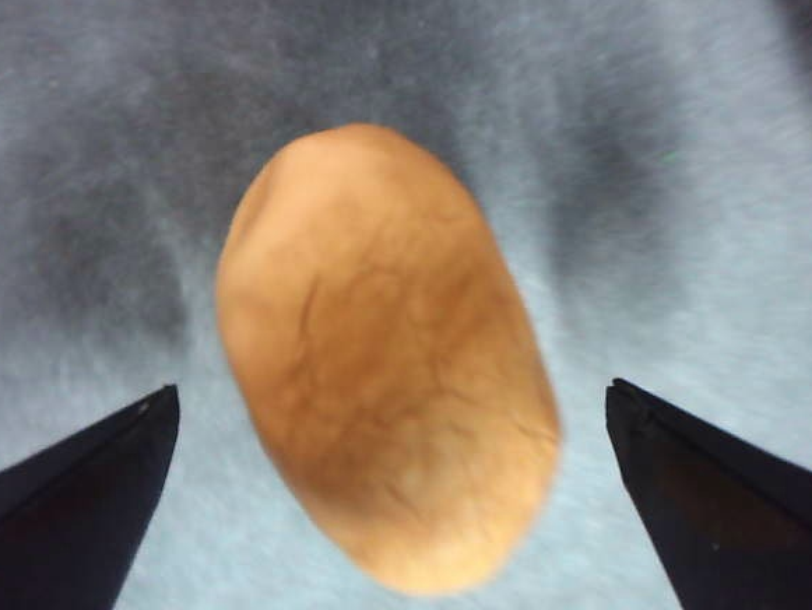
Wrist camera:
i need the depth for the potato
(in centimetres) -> 11.0
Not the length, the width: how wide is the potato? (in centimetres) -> 5.5
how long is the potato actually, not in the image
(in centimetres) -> 9.1
